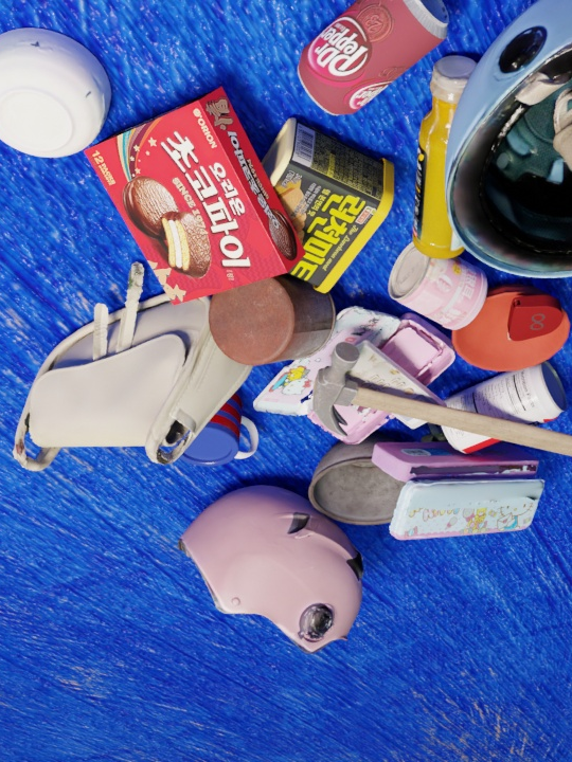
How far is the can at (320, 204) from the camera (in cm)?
86.7
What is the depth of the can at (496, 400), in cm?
110.3
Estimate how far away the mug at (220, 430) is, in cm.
111.2
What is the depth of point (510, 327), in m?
1.000
